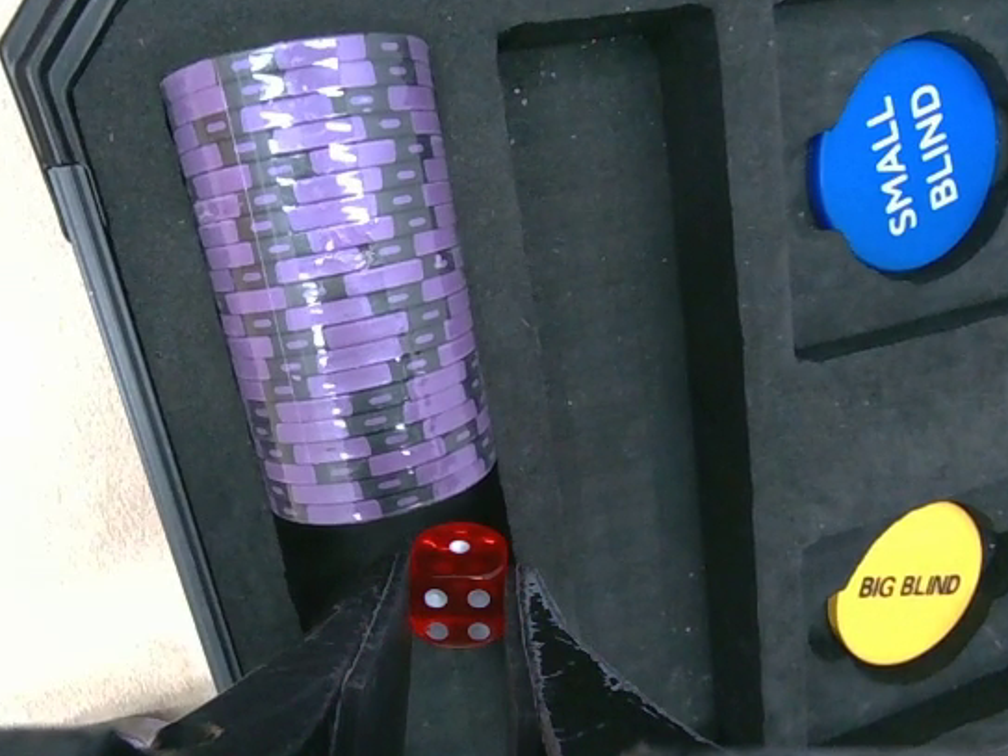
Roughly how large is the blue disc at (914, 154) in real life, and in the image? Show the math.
Real size ≈ 4.8 cm
Edge pixels: (848, 244), (977, 70)
Apparent size = √((977 - 848)² + (244 - 70)²) = 217 px
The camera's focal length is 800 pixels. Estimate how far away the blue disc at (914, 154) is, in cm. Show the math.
Distance = focal length · real size / apparent size = 800 · 4.8 / 217 = 17.7 cm
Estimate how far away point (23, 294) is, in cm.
16.0
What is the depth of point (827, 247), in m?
0.169
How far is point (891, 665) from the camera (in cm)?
21.7
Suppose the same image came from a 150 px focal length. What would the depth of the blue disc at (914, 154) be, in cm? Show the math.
Distance = focal length · real size / apparent size = 150 · 4.8 / 217 = 3.3 cm
